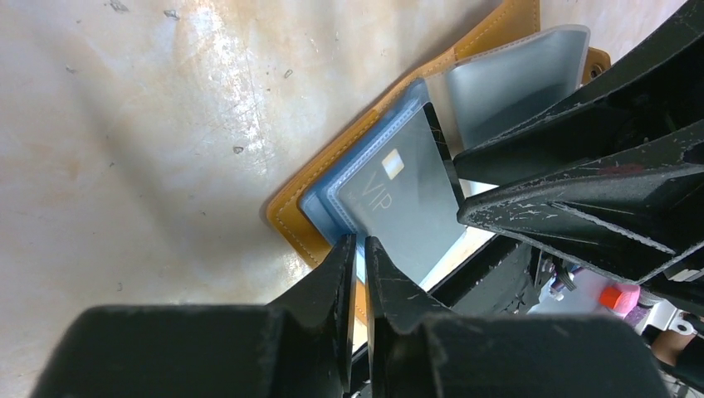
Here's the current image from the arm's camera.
Question: Could you estimate how far the spot at (80, 181) is from the camera in cm? Use a full sentence.
Answer: The distance from the camera to the spot at (80, 181) comes out to 9 centimetres.

Question: How much distance separates the camera from the spot at (30, 165) in cm? Use a full sentence.
Answer: Measured from the camera, the spot at (30, 165) is 8 centimetres away.

Question: Does the spot at (564, 103) appear closer to the camera than the spot at (192, 190) in this picture? Write 1 for yes and 0 for no.
Answer: 0

